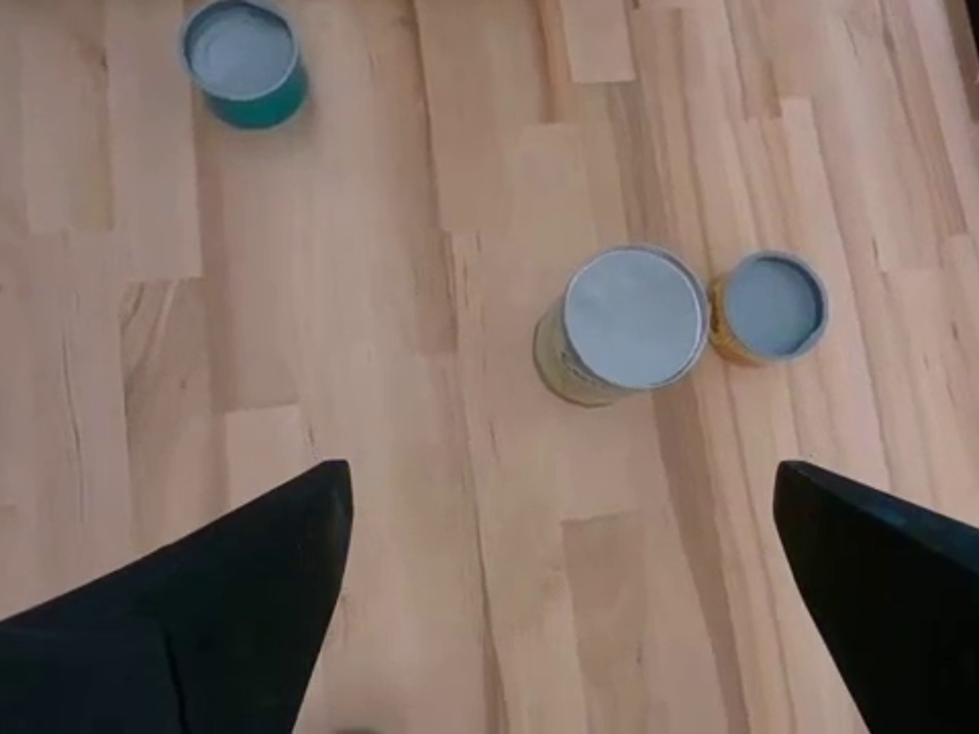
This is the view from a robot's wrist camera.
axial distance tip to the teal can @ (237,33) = 32.1 cm.
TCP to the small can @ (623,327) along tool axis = 19.6 cm.
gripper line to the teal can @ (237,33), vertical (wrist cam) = Up 10.5 cm.
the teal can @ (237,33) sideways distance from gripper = Left 16.5 cm.
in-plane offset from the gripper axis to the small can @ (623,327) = Right 4.1 cm / down 3.1 cm.
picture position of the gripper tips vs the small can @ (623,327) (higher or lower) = Lower.
